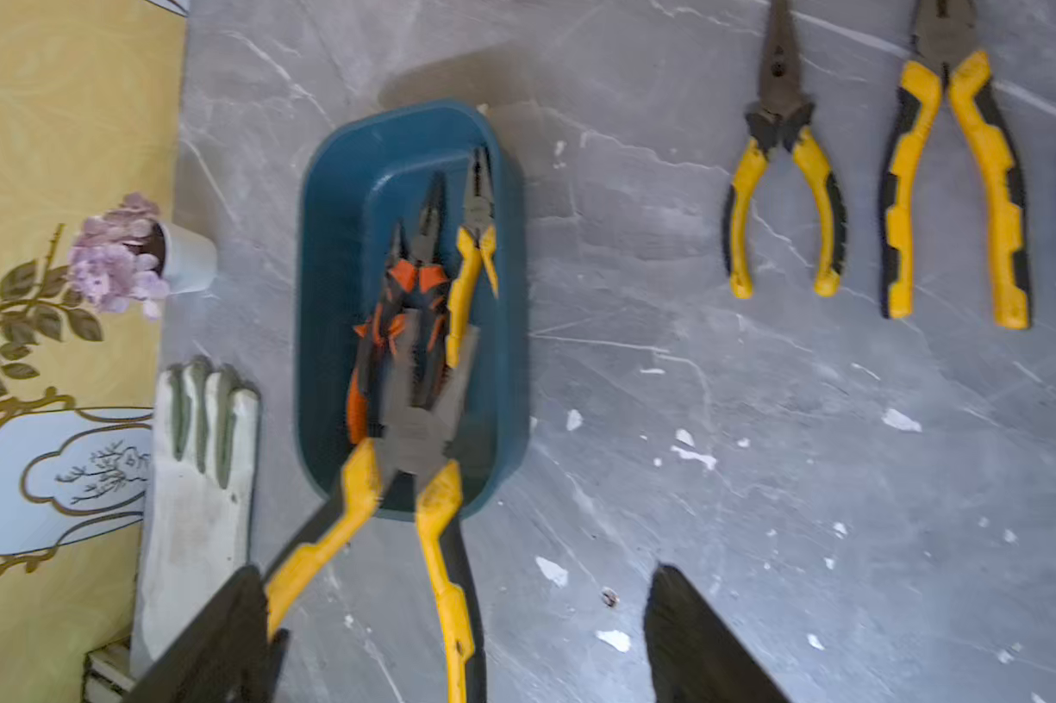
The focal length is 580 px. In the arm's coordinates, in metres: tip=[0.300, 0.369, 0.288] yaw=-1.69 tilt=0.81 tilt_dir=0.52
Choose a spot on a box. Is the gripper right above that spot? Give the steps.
Box: at (333, 249)
Going straight down, the gripper lands at: (708, 437)
Gap right in the picture ≈ -0.248 m
Gap up in the picture ≈ 0.117 m
Picture right, in the arm's axes = (cos(yaw), sin(yaw)) = (cos(-1.69), sin(-1.69)) = (-0.119, -0.993)
Picture up, in the arm's axes = (-sin(yaw), cos(yaw)) = (0.993, -0.119)
Move = gap right * picture right + gap up * picture up = -0.248 * (-0.119, -0.993) + 0.117 * (0.993, -0.119) = (0.146, 0.232) m
Goal = tip + move = (0.300, 0.369) + (0.146, 0.232) = (0.446, 0.601) m
Length of the move = sqrt(0.146^2 + 0.232^2) = 0.274 m
Lined up (within 0.02 m)? 0.274 >= 0.02, so no
